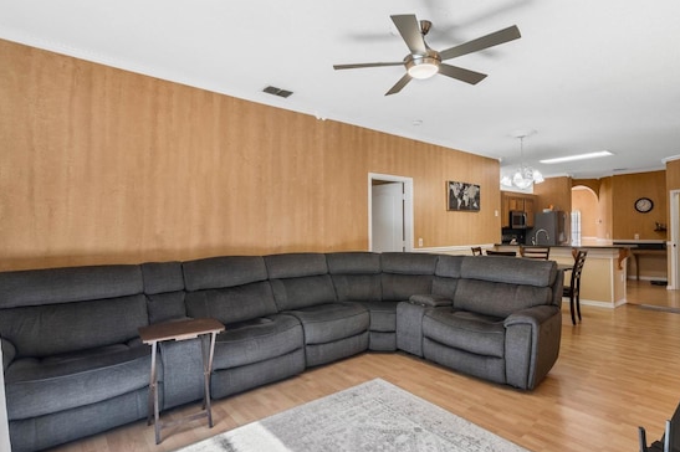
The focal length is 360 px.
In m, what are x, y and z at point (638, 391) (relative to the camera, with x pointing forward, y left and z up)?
(2.77, -2.38, -1.32)

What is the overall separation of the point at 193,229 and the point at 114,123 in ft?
3.80

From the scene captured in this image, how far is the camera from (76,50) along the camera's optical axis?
304 centimetres

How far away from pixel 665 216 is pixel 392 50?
30.6ft

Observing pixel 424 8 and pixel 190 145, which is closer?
pixel 424 8

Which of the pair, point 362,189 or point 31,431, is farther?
point 362,189

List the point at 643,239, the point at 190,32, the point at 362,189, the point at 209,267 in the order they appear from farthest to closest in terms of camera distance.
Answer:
the point at 643,239
the point at 362,189
the point at 209,267
the point at 190,32

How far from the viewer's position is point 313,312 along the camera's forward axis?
354 cm

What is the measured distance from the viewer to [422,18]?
8.11 feet

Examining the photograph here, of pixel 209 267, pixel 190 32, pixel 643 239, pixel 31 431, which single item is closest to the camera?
pixel 31 431

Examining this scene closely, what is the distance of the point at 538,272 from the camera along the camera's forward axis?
131 inches

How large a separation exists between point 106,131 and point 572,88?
460 centimetres

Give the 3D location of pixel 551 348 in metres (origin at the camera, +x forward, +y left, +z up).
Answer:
(3.00, -1.82, -1.05)

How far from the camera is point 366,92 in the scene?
3.98 metres

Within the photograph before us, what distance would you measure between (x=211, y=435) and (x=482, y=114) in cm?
454

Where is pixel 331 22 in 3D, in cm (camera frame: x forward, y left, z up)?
(257, 6, 147)

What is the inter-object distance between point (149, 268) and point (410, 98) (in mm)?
3251

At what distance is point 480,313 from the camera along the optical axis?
3.57 meters

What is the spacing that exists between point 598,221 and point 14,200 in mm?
12363

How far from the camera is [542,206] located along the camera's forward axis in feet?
31.5

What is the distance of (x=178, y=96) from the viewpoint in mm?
3585

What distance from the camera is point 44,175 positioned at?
9.62 ft

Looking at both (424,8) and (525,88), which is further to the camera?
(525,88)
